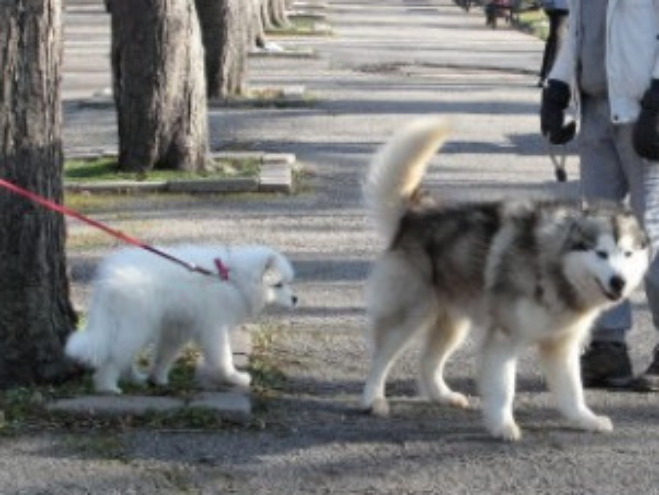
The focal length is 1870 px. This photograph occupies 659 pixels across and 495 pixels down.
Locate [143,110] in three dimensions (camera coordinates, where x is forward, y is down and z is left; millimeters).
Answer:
(14484, -1030, 1398)

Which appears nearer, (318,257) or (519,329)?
(519,329)

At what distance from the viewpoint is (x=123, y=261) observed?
25.9 feet

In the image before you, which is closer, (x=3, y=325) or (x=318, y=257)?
(x=3, y=325)

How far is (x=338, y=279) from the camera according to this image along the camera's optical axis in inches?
434

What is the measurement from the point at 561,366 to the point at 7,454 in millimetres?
2216

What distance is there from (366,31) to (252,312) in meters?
30.9

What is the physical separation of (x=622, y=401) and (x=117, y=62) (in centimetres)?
743

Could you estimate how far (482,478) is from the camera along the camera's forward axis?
6.98 metres

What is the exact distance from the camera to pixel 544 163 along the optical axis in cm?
1611

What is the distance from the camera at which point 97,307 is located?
7.78 meters

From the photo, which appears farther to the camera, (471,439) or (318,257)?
(318,257)

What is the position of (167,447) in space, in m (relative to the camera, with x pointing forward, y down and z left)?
(7.35, 0.78, 0.63)

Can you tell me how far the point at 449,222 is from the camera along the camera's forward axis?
25.3 feet

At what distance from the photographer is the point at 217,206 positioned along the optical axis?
1340 centimetres

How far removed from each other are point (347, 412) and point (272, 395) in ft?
1.35

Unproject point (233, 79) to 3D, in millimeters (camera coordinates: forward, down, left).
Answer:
(21577, -1890, 1076)

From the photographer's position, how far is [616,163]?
8.40 metres

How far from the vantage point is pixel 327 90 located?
2343cm

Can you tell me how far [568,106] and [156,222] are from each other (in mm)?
4739

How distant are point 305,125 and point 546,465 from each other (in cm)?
1214
